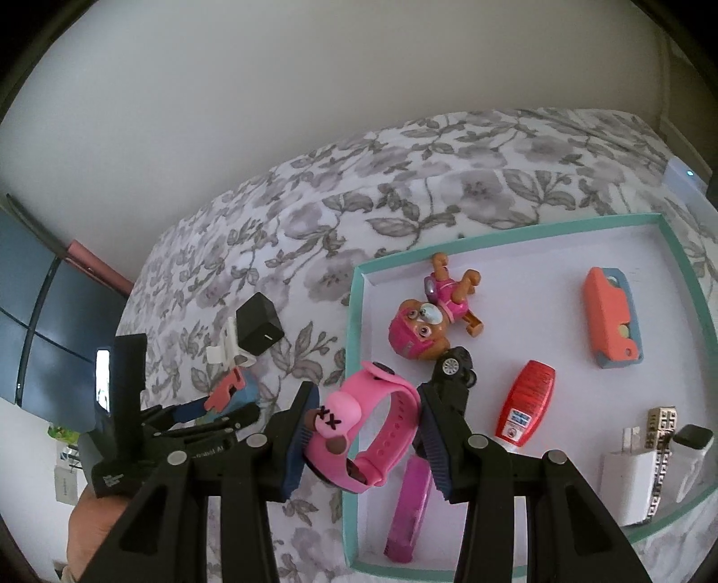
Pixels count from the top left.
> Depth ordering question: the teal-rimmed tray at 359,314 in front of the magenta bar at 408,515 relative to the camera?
No
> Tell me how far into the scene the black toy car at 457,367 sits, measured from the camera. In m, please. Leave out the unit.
0.150
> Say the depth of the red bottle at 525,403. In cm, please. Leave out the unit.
13.6
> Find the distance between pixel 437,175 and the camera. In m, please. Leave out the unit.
0.269
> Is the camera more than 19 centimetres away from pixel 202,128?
Yes
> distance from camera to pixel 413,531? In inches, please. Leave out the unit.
5.4
